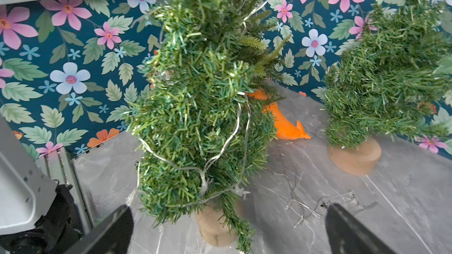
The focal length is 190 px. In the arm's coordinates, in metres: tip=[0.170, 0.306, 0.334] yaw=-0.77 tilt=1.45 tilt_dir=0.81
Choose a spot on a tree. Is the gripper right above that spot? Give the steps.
Tree: at (386, 82)
Where the gripper would land: below the picture
Error right in the picture ≈ 0.255 m
Error up in the picture ≈ 0.230 m
Picture right, in the arm's axes = (cos(yaw), sin(yaw)) = (cos(-0.77), sin(-0.77)) = (0.718, -0.696)
Picture up, in the arm's axes = (-sin(yaw), cos(yaw)) = (0.696, 0.718)
Move = error right · picture right + error up · picture up = 0.255 · (0.718, -0.696) + 0.230 · (0.696, 0.718) = (0.343, -0.012) m
Target = tip + move = (0.170, 0.306) + (0.343, -0.012) = (0.513, 0.294) m
Distance to move = √(0.343² + (-0.012)²) = 0.343 m
Lined up (within 0.02 m)? 0.343 ≥ 0.02, so no
